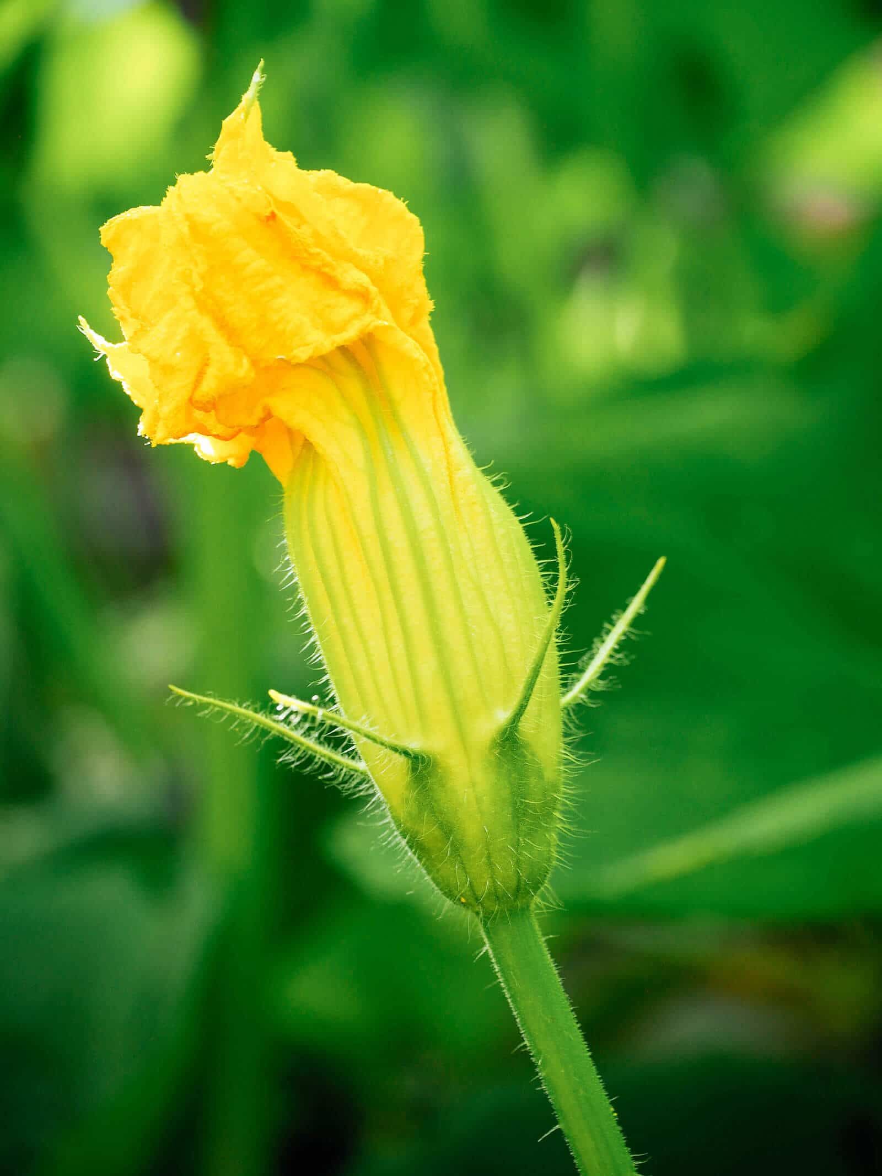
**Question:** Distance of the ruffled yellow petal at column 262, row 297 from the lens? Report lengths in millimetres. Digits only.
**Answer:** 234

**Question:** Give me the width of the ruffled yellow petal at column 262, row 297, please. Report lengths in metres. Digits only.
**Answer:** 0.041

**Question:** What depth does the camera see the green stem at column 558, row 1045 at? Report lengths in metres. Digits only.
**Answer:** 0.231

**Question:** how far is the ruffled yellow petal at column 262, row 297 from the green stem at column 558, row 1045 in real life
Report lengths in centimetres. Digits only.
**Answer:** 9.7

